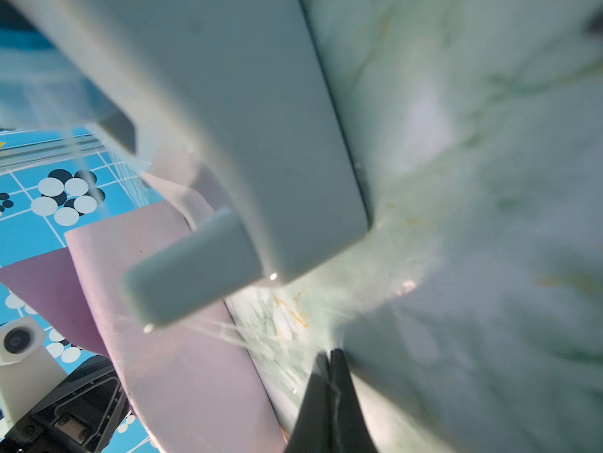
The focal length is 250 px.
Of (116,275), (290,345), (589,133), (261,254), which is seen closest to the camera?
(589,133)

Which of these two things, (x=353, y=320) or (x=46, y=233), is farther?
(x=46, y=233)

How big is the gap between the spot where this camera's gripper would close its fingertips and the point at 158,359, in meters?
0.17

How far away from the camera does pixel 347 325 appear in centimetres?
8.3

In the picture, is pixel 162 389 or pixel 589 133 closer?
pixel 589 133

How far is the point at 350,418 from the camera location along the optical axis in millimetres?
63

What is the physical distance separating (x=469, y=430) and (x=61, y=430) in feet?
1.11

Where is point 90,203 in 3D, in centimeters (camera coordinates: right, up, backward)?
(-58.3, 6.2, -76.8)

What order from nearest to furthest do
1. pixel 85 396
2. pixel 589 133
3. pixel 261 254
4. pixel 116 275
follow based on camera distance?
pixel 589 133 < pixel 261 254 < pixel 116 275 < pixel 85 396

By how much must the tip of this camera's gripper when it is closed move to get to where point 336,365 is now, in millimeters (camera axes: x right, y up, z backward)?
(3, 6, 13)

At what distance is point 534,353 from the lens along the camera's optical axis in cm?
3.8

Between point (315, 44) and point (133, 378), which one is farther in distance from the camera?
point (133, 378)

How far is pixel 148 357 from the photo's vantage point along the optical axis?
20.4 cm

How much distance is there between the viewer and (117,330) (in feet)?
0.64

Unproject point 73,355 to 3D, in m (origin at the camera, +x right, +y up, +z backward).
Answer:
(-0.584, -0.310, -0.727)

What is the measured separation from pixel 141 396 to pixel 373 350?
0.666 ft

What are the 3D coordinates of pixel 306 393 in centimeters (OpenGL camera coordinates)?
(0.2, -4.4, -7.3)

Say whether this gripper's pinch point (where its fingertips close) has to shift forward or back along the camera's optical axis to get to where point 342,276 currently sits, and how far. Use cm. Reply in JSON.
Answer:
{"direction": "back", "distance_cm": 2.1}

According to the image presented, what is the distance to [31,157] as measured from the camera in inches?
27.92

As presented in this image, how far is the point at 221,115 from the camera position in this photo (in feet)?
0.13

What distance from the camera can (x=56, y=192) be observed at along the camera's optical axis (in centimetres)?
73.7

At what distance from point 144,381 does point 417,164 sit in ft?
0.79

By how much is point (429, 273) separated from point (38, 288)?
0.804 feet

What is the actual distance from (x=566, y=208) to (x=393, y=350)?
0.05 m

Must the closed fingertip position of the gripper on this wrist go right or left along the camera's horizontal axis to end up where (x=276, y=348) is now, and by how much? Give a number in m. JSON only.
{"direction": "left", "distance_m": 0.024}

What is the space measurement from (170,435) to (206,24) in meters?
0.26

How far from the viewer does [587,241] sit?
0.03 m
